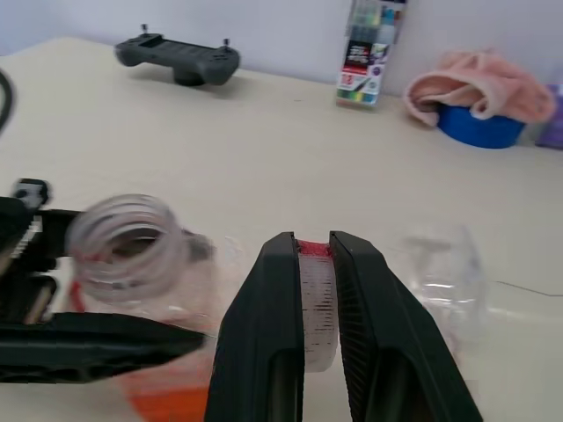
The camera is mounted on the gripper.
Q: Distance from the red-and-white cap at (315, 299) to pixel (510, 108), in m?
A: 0.503 meters.
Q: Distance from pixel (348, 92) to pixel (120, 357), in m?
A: 0.526 meters.
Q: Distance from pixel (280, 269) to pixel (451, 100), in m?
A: 0.511 meters.
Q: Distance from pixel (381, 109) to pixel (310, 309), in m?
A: 0.548 meters.
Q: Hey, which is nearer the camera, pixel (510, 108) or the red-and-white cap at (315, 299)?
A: The red-and-white cap at (315, 299).
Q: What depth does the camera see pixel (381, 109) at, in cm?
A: 57.2 centimeters.
